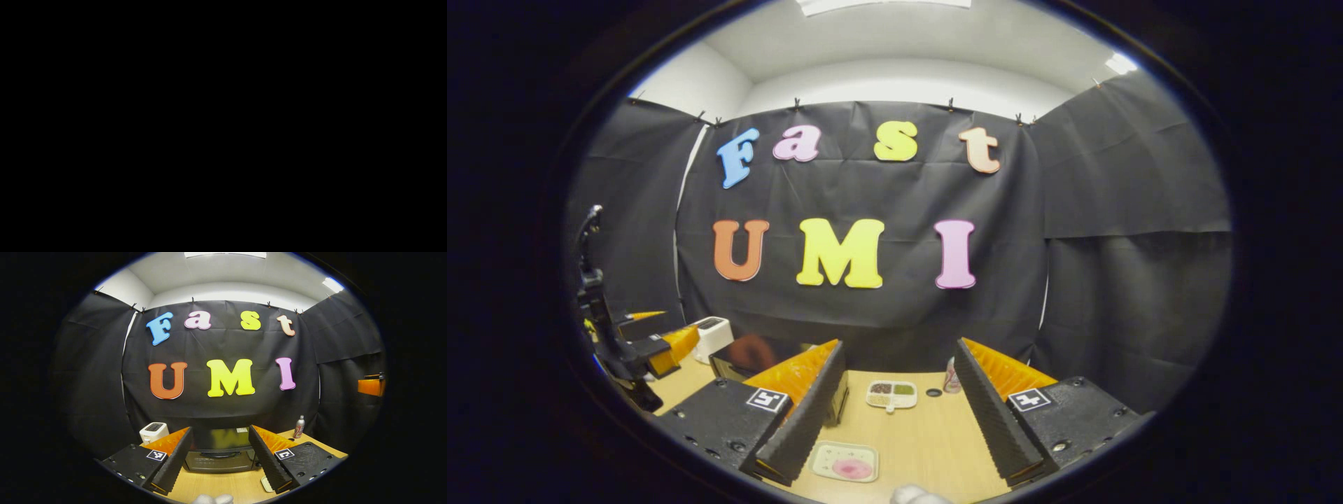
Q: How much more distant from the viewpoint is the white toaster seen at (154, 431) than the electric oven seen at (220, 451)? Reply in plain English.
A: By about 6.8 inches.
Q: How far into the scene is the can seen at (299, 427), counting from the camera? Reply in plain English.
A: About 21.2 inches.
Q: Which has the larger depth value, point (145, 378) or point (274, 438)? Reply in plain English.
A: It would be point (145, 378).
Q: Compute the norm of the vector from the can seen at (299, 427) to the white toaster seen at (154, 431). Reply in plain English.
A: Best guess: 35.2 inches.
Q: Camera-to-point (191, 317) range? Reply in plain English.
A: 33.3 inches from the camera.
Q: Could you work out the distance between point (191, 317) and point (145, 378)? Reply in plain English.
A: roughly 28.6 inches
Q: How far back from the lens is point (154, 402)? Reply in plain English.
A: I'd say 29.7 inches.
